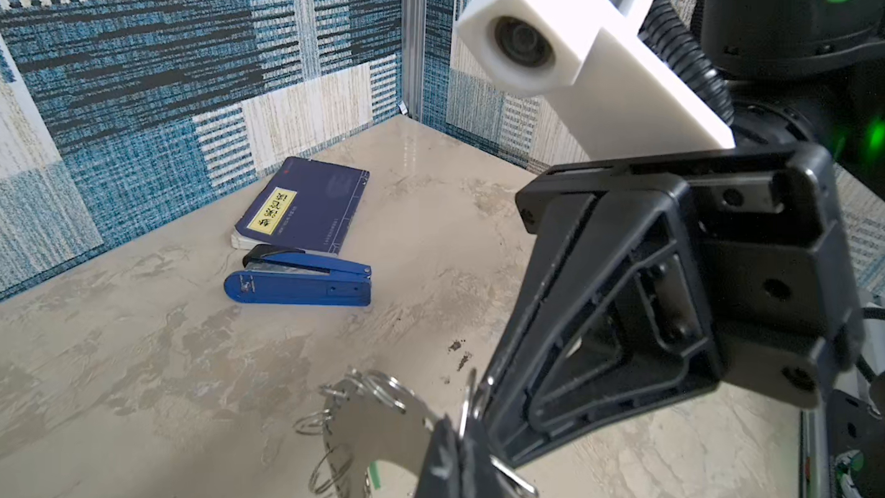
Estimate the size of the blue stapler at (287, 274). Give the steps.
True span ~ 14.5 cm
Edge pixels: (231, 273), (370, 277)
Span in pixels = sqrt((370 - 231)**2 + (277 - 273)**2) = 139 px
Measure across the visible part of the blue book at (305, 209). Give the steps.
True span ~ 13.1 cm
Edge pixels: (254, 200), (351, 218)
Span in pixels = sqrt((351 - 254)**2 + (218 - 200)**2) = 99 px
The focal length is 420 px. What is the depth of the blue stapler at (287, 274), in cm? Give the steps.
Depth = focal length * true span / span in pixels = 420 * 14.5 / 139 = 43.8 cm
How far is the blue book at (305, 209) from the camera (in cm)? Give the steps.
Depth = focal length * true span / span in pixels = 420 * 13.1 / 99 = 55.6 cm
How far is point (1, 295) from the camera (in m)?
0.455
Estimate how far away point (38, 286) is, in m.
0.453
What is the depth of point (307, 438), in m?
0.356
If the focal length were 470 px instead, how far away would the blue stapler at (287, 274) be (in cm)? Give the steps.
Depth = focal length * true span / span in pixels = 470 * 14.5 / 139 = 49.0 cm
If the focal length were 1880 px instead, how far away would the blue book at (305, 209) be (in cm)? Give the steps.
Depth = focal length * true span / span in pixels = 1880 * 13.1 / 99 = 248.8 cm
